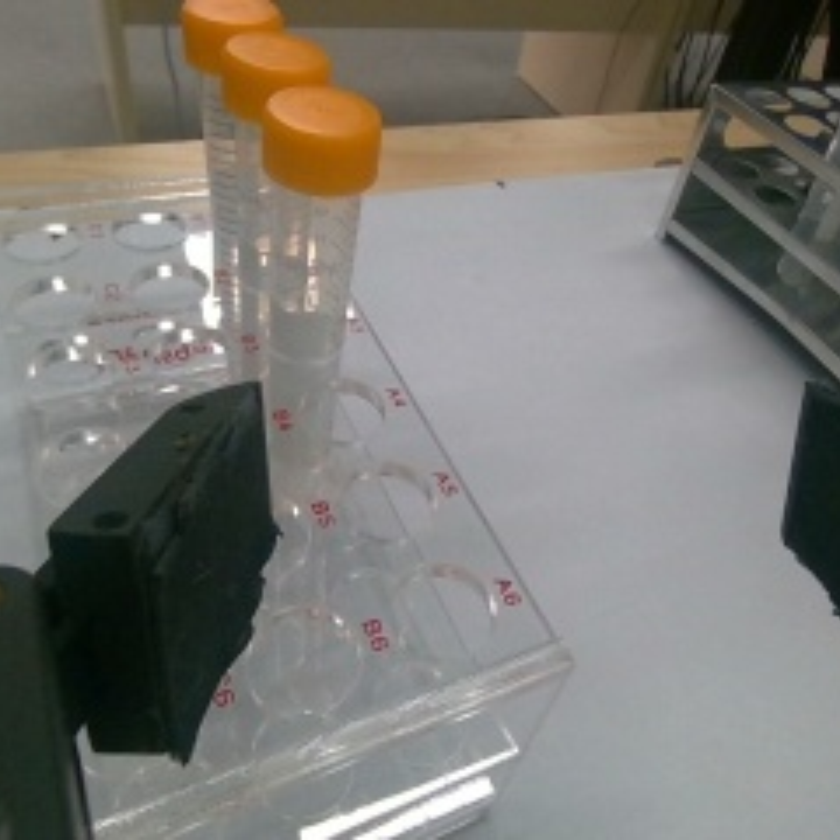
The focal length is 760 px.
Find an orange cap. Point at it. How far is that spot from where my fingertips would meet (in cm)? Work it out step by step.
Where the fingertips would meet: at (518, 433), depth ≈ 11.2 cm
Orange cap: at (320, 127), depth ≈ 12.7 cm
Ahead = object depth - fingertip depth = 12.7 - 11.2 = 1.5 cm
Right of the fingertips ≈ -3.2 cm
Down from the fingertips ≈ -5.1 cm
Distance = √(ahead² + right² + down²) = √(1.5² + (-3.2)² + (-5.1)²) = 6.2 cm
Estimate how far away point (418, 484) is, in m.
0.143
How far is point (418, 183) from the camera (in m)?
0.400
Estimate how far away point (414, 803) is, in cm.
15.4
